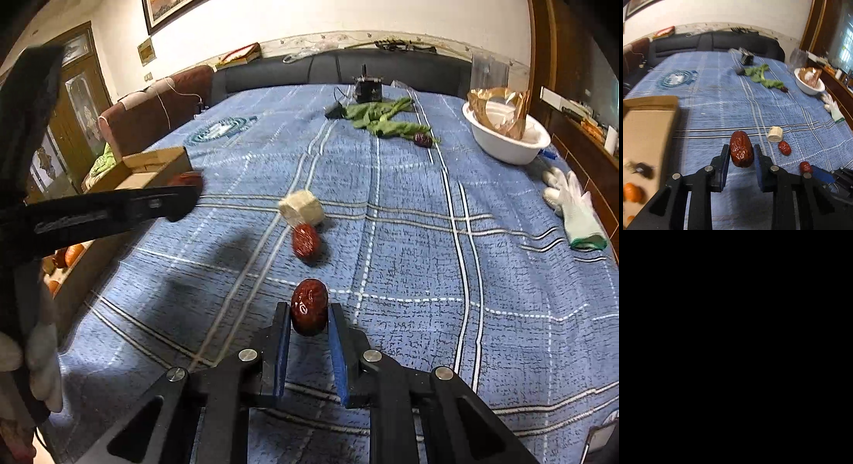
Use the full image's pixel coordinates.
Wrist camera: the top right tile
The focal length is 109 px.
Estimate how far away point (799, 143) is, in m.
0.215
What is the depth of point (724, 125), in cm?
21.4
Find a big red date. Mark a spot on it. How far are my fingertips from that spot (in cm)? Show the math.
Where the fingertips would meet: pixel (741, 147), depth ≈ 13.1 cm
Big red date: pixel (741, 152), depth ≈ 10.8 cm
Ahead = object depth - fingertip depth = 10.8 - 13.1 = -2.3 cm
Right of the fingertips ≈ 0.0 cm
Down from the fingertips ≈ -0.1 cm
Distance = √(ahead² + right² + down²) = √((-2.3)² + 0.0² + (-0.1)²) = 2.3 cm
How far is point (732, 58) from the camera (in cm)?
48.8
